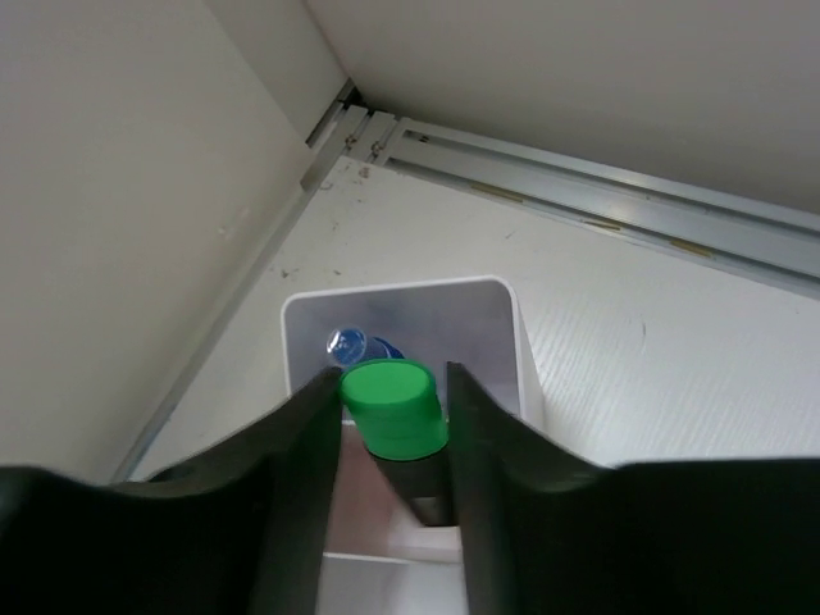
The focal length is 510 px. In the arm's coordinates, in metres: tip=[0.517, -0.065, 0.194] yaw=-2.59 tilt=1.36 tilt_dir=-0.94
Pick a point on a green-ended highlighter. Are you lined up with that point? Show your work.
Green-ended highlighter: pixel (388, 408)
Going straight down, the gripper lands at: (394, 376)
Offset right in the image: about 0.002 m
Offset up in the image: about -0.013 m
Image right, in the arm's axes = (cos(yaw), sin(yaw)) = (cos(-2.59), sin(-2.59)) = (-0.852, -0.524)
Image up, in the arm's axes = (-sin(yaw), cos(yaw)) = (0.524, -0.852)
Move = offset right * image right + offset up * image up = 0.002 * (-0.852, -0.524) + (-0.013) * (0.524, -0.852) = (-0.009, 0.010) m
Target = tip + move = (0.517, -0.065) + (-0.009, 0.010) = (0.508, -0.055) m
Distance to move = sqrt((-0.009)^2 + 0.010^2) = 0.013 m
Lined up (within 0.02 m)? 0.013 < 0.02, so yes
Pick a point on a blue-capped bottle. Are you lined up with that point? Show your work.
Blue-capped bottle: pixel (346, 344)
Going straight down, the gripper lands at: (394, 376)
Offset right in the image: about -0.031 m
Offset up in the image: about 0.026 m
Image right, in the arm's axes = (cos(yaw), sin(yaw)) = (cos(-2.59), sin(-2.59)) = (-0.852, -0.524)
Image up, in the arm's axes = (-sin(yaw), cos(yaw)) = (0.524, -0.852)
Move = offset right * image right + offset up * image up = -0.031 * (-0.852, -0.524) + 0.026 * (0.524, -0.852) = (0.040, -0.006) m
Target = tip + move = (0.517, -0.065) + (0.040, -0.006) = (0.557, -0.071) m
Distance to move = sqrt(0.040^2 + (-0.006)^2) = 0.040 m
Lined up (within 0.02 m)? 0.040 >= 0.02, so no
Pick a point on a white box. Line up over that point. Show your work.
White box: pixel (513, 336)
Going straight down, the gripper lands at: (394, 376)
Offset right in the image: about 0.029 m
Offset up in the image: about 0.029 m
Image right, in the arm's axes = (cos(yaw), sin(yaw)) = (cos(-2.59), sin(-2.59)) = (-0.852, -0.524)
Image up, in the arm's axes = (-sin(yaw), cos(yaw)) = (0.524, -0.852)
Move = offset right * image right + offset up * image up = 0.029 * (-0.852, -0.524) + 0.029 * (0.524, -0.852) = (-0.010, -0.040) m
Target = tip + move = (0.517, -0.065) + (-0.010, -0.040) = (0.507, -0.105) m
Distance to move = sqrt((-0.010)^2 + (-0.040)^2) = 0.041 m
Lined up before moving (within 0.02 m)? 0.041 >= 0.02, so no
